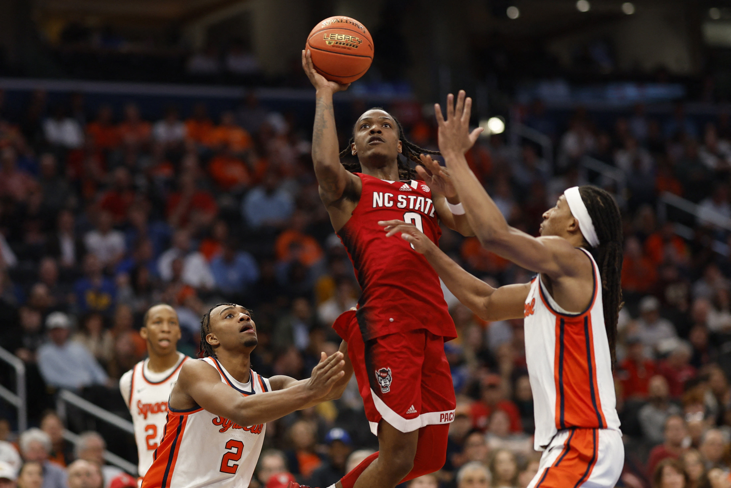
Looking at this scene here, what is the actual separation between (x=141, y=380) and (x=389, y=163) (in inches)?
151

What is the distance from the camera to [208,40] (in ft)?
159

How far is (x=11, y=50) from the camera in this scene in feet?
114

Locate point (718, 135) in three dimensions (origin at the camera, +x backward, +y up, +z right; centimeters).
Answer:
(-4178, 260, 848)

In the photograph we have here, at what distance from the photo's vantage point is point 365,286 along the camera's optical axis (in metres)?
9.60

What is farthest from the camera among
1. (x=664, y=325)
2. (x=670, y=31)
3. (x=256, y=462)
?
(x=670, y=31)

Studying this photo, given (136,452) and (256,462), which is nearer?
(256,462)

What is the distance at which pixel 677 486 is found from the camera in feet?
53.7

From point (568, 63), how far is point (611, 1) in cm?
759

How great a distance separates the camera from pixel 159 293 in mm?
23391

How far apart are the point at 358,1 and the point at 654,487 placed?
2881cm

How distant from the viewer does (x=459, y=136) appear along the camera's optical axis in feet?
27.3

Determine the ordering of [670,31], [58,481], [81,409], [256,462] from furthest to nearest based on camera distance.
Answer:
[670,31] > [81,409] > [58,481] > [256,462]

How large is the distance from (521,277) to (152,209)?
603cm

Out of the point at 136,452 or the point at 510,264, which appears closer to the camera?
the point at 136,452

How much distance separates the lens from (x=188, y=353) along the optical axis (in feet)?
68.5

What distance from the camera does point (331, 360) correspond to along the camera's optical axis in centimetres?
865

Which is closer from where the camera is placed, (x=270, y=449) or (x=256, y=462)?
(x=256, y=462)

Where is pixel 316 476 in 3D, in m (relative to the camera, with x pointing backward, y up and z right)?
(-17.41, -2.32, -0.49)

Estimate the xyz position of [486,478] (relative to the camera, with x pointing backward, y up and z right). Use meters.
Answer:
(-16.08, -2.16, 1.11)

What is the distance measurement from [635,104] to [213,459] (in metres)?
32.5

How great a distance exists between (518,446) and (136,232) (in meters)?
8.26

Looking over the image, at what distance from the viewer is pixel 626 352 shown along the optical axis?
86.4 ft
